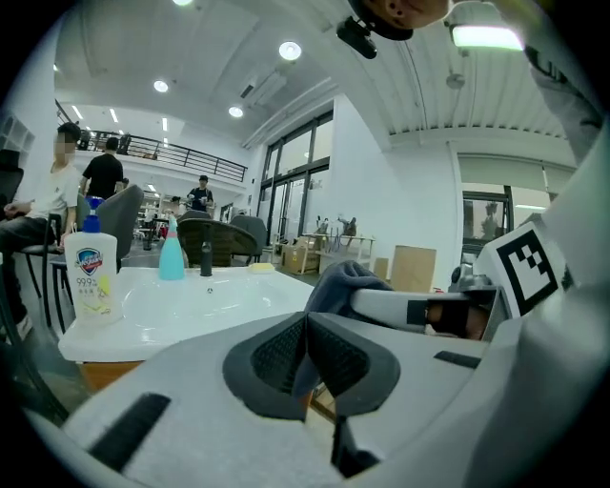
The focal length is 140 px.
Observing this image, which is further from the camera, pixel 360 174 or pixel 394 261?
pixel 360 174

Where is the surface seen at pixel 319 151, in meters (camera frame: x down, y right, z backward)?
(-2.529, 0.422, -3.587)

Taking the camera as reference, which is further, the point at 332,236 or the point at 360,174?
the point at 360,174

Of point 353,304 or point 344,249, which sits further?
point 344,249

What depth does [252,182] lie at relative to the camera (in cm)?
523.7

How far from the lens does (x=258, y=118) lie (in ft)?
14.18

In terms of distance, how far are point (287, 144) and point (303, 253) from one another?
4321mm

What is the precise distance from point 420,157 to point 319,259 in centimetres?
257.5

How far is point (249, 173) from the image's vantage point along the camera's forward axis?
5439 mm

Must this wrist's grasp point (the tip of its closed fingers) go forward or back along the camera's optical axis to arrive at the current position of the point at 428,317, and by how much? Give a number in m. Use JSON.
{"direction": "back", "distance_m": 0.028}

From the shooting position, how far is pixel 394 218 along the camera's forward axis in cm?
208.5

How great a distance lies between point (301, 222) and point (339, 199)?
1367mm

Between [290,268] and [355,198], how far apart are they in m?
1.78

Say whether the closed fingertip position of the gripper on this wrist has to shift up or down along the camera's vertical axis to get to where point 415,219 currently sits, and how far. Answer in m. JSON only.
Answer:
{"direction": "up", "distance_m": 0.394}

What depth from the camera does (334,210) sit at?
2871mm

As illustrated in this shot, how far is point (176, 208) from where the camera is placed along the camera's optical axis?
10.539ft

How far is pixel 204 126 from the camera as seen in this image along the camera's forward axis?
12.890 feet

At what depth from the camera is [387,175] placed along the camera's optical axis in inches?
84.64

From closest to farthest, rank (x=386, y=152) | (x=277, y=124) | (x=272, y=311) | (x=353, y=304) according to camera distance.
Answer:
(x=353, y=304) < (x=272, y=311) < (x=386, y=152) < (x=277, y=124)

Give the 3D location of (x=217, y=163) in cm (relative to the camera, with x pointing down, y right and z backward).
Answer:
(-308.8, -339.9, -472.4)

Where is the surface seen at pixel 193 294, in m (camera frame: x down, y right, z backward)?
(0.143, -0.298, -0.319)

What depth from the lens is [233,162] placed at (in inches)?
201.27

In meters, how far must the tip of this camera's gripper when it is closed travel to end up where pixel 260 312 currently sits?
0.27

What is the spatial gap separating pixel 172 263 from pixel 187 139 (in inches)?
250.59

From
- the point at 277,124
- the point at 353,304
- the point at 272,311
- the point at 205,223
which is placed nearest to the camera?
the point at 353,304

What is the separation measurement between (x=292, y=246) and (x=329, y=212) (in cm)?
108.2

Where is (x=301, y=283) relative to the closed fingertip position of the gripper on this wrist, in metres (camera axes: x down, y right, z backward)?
(0.106, -0.019, -0.428)
